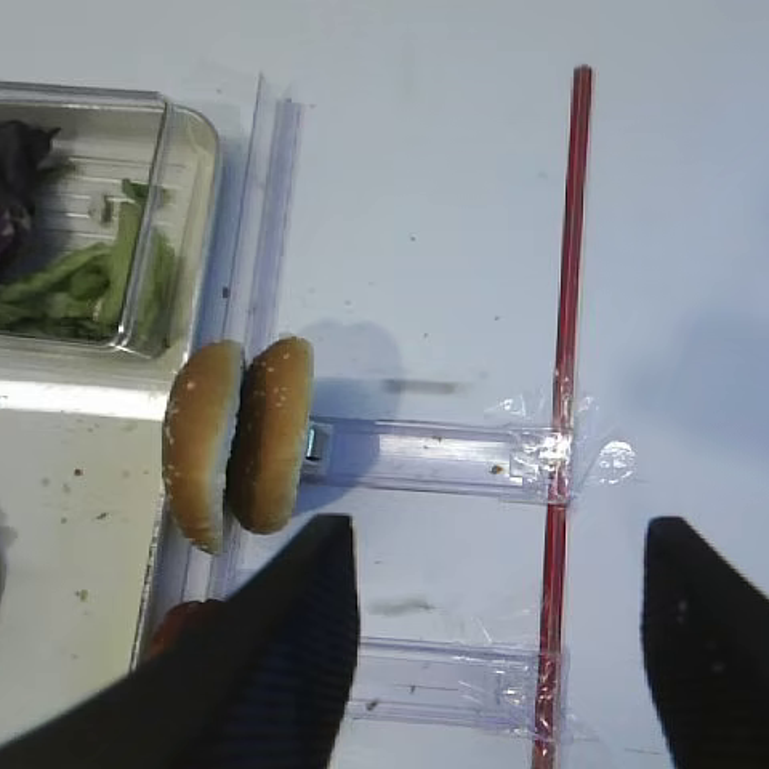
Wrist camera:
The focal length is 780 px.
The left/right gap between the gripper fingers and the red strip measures 2.5 cm to the right.
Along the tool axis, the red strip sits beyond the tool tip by 19.6 cm.
